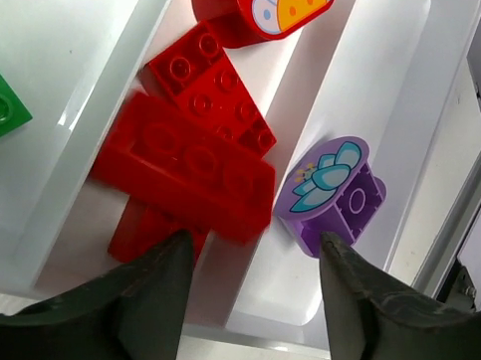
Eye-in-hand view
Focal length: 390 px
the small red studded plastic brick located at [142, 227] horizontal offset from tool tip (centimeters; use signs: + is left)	4.4
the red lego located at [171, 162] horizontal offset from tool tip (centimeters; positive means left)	3.0
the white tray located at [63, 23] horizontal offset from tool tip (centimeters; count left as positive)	6.8
